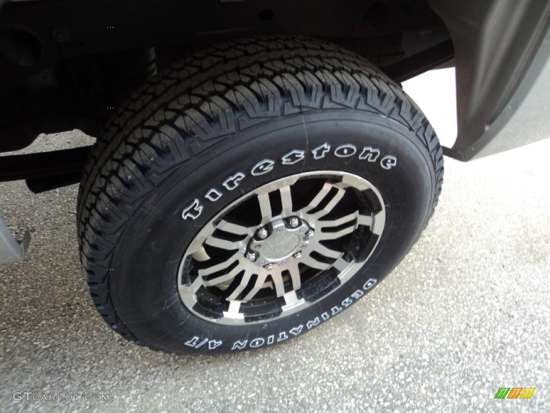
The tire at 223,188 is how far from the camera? I'd say 1.008 m.
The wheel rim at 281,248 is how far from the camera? I'd say 1.183 m.
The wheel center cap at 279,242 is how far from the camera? I'd say 1.164 m.
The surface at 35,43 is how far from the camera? I'd say 1.048 m.
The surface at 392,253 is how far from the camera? I'd say 1.250 m.
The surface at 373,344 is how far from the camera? I'd say 1.349 m.
